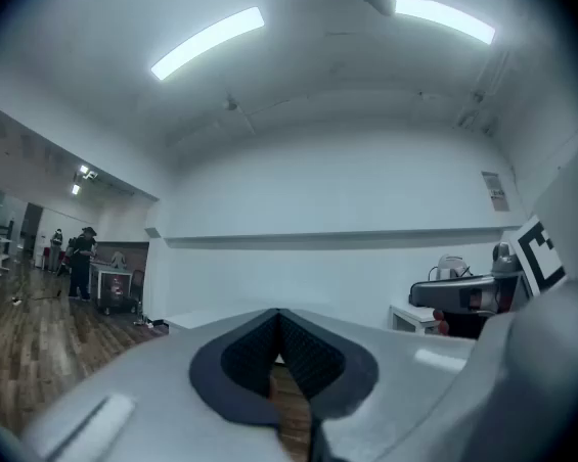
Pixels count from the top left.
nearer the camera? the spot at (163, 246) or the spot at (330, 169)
The spot at (330, 169).
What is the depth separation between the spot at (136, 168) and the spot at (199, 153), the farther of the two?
Approx. 0.67 m.
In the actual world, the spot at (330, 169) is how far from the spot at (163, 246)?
Approx. 2.65 m.
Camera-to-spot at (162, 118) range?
Approx. 1.59 m.
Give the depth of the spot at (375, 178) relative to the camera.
Approx. 1.45 m.
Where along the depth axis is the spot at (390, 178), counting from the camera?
Approx. 1.41 m.
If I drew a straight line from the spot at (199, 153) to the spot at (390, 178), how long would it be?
Approx. 2.79 m.
